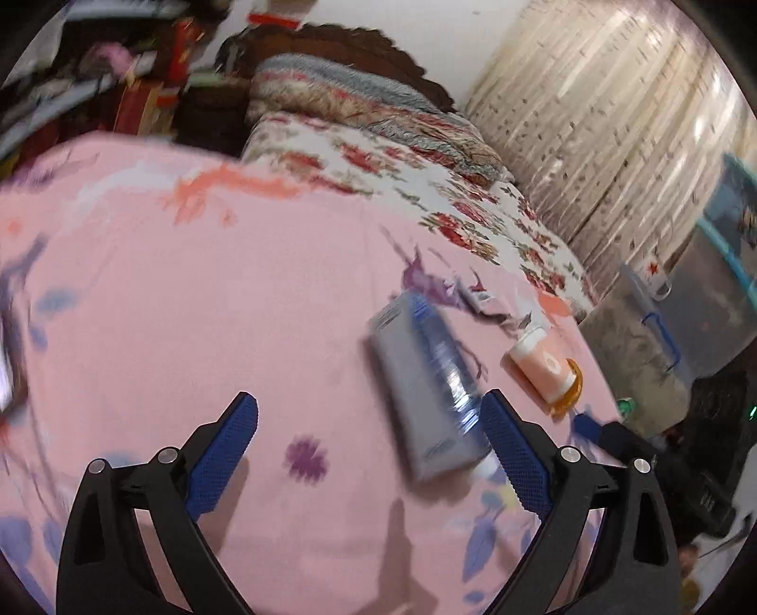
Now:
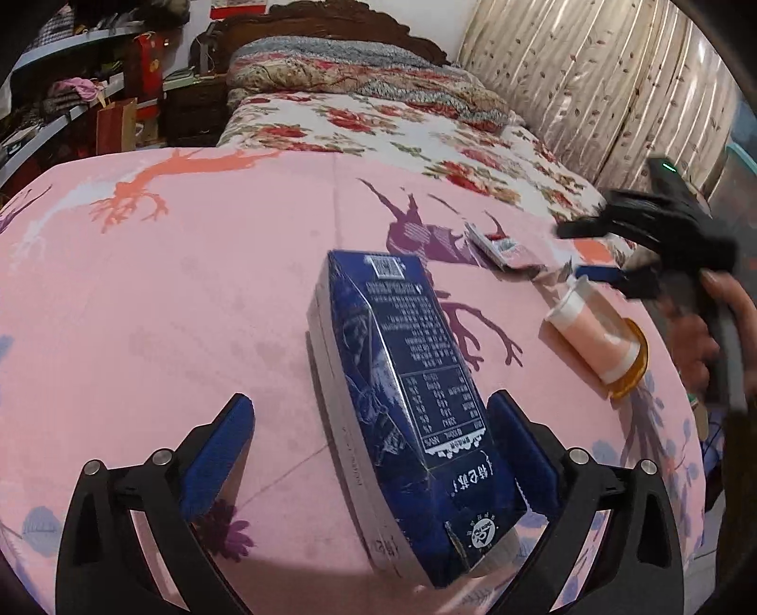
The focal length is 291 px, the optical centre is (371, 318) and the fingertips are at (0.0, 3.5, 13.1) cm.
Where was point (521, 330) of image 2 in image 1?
[488, 359]
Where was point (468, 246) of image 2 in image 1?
[455, 294]
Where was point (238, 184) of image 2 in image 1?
[289, 213]
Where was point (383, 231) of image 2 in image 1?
[398, 276]
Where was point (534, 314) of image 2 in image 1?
[498, 348]
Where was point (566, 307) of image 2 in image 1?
[521, 345]
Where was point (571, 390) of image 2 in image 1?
[521, 403]
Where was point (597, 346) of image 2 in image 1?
[542, 375]
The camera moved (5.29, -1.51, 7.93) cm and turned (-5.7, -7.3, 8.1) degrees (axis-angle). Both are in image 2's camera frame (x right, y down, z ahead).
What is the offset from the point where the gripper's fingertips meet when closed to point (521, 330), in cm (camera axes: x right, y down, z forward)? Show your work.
Same point in image 1: (488, 359)
Lens distortion: small
With the camera's turn undone = (488, 359) rotated by (5.7, 7.3, -8.1) degrees = (536, 311)
Parallax in y = 311 - 330 = -19 px
Pixels from centre = 311 - 318 = -7 px
Depth = (focal length * move down - pixels from centre * move ahead) / parallax = (291 * (-1.51) - (-7) * 7.93) / (-19) = (-439.41 - (-55.51)) / (-19) = -383.9 / (-19) = 20.2 cm
Right of the camera ~ 11.6 cm
Down from the camera ~ 1.0 cm
Offset = (right, down, depth) - fingertips = (11.6, 1.0, 20.2) - (0.0, 3.5, 13.1) = (11.6, -2.5, 7.1) cm
Is that point where the fingertips would close? no
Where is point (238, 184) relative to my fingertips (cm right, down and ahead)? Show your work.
Same point in image 1: (289, 213)
Lens distortion: too large to triangulate
Depth by eye ~ 23.5 cm
Right of the camera ~ -12.7 cm
Down from the camera ~ -12.7 cm
Offset = (right, down, depth) - fingertips = (-12.7, -12.7, 23.5) - (0.0, 3.5, 13.1) = (-12.7, -16.2, 10.4) cm
Is that point where the fingertips would close? no
